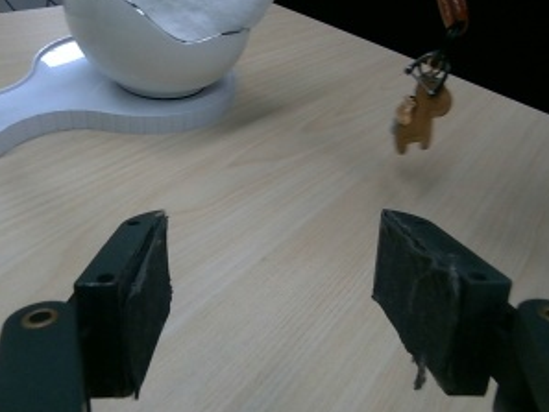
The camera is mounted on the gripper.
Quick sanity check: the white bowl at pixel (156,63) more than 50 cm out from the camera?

Nope.

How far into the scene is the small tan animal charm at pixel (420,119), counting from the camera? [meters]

0.273 m.

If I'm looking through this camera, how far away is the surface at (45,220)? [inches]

8.3 in.

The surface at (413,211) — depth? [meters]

0.286 m.

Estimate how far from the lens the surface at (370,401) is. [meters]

0.177 m.

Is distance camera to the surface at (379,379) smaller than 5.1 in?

Nope.

